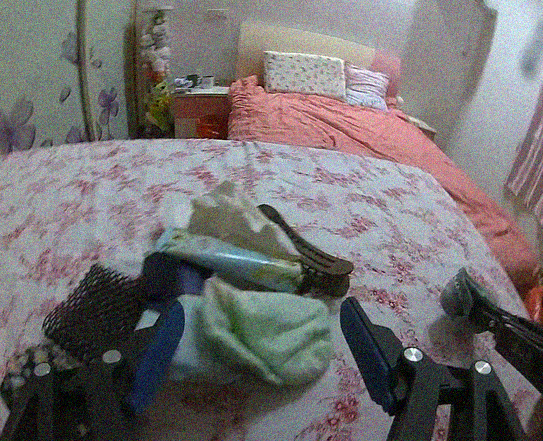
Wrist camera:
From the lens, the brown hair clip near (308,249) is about 22.1 centimetres away.
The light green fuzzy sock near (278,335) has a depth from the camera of 13.9 centimetres.
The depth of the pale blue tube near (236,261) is 17.4 centimetres.
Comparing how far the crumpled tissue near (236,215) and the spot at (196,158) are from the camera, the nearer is the crumpled tissue near (236,215).
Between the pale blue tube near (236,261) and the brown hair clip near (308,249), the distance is 7.2 centimetres.
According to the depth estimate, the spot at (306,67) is 177.4 centimetres from the camera.
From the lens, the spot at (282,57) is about 173.0 centimetres away.
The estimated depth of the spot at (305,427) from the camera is 12.0 centimetres.
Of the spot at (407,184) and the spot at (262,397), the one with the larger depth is the spot at (407,184).
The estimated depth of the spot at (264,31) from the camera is 168.2 centimetres.
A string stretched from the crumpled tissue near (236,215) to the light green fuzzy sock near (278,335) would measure 9.5 centimetres.
